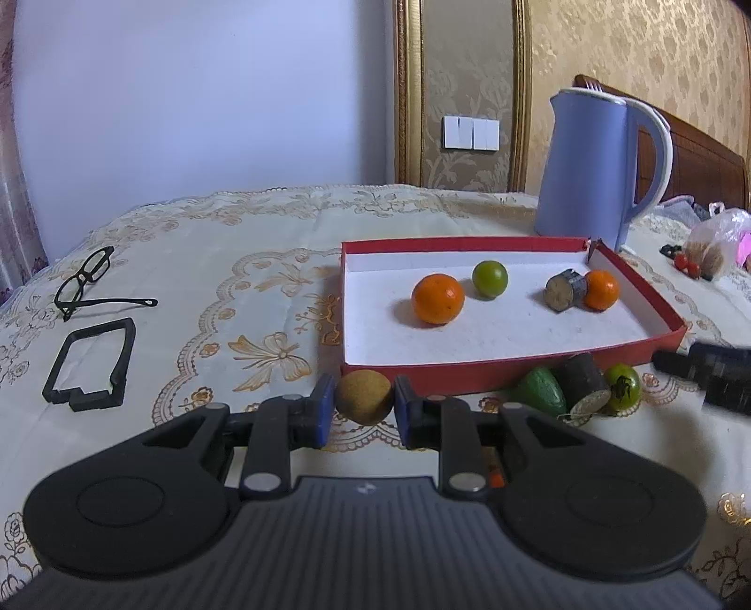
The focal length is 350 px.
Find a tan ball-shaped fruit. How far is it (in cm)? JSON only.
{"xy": [364, 392], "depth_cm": 13.0}
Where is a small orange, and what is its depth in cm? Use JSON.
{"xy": [436, 295], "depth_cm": 27.4}
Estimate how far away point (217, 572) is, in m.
0.037
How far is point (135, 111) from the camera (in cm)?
72.7
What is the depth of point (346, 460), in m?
0.186
